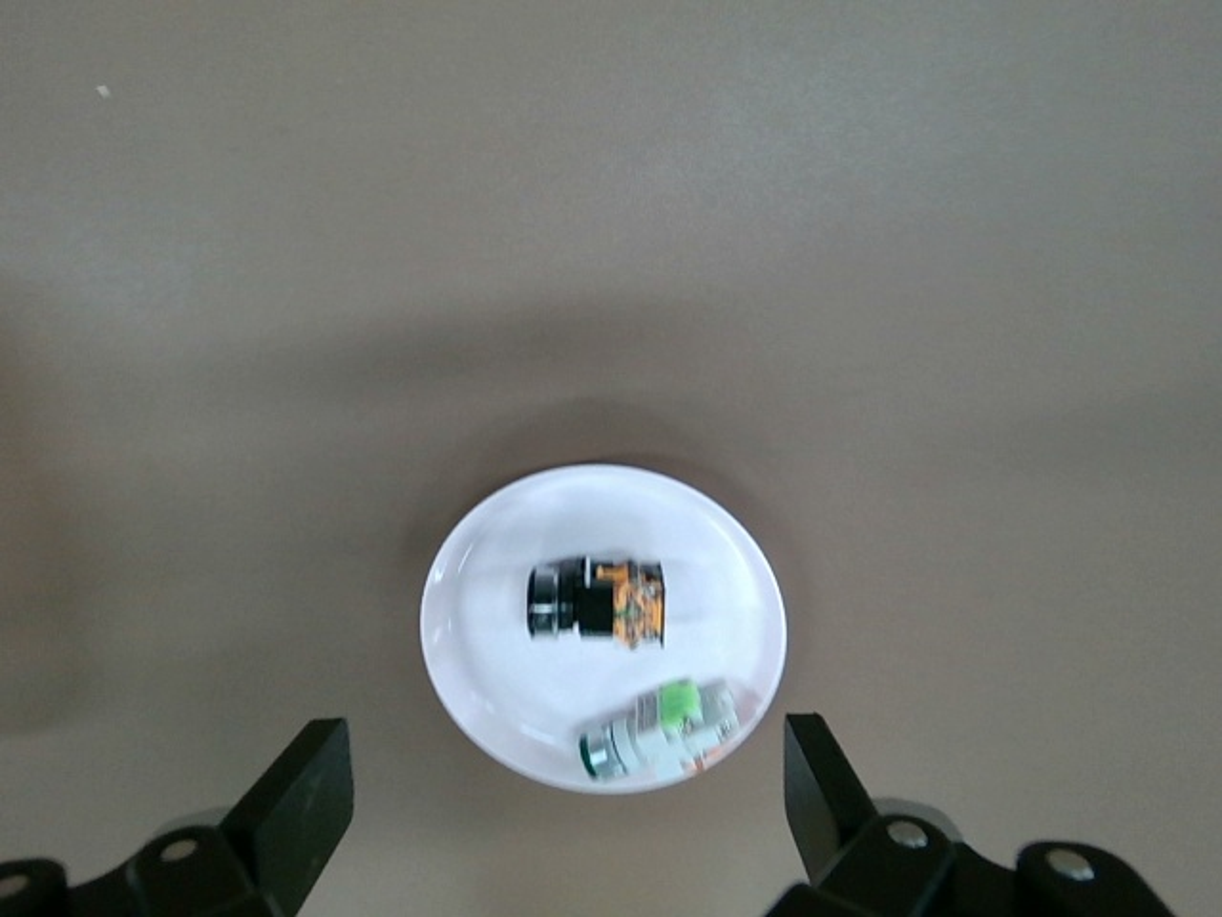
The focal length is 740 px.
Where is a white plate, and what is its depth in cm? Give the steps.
Pixel: (520, 692)
Edges: (422, 628), (785, 628)
Size in the image = 785 - 422 = 363 px
Physical size ~ 18.4 cm
Distance from the camera = focal length * physical size / size in the image = 740 * 18.4 / 363 = 37.5 cm
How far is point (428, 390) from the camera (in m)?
0.358
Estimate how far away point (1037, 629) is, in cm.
37.7
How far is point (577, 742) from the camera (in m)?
0.400
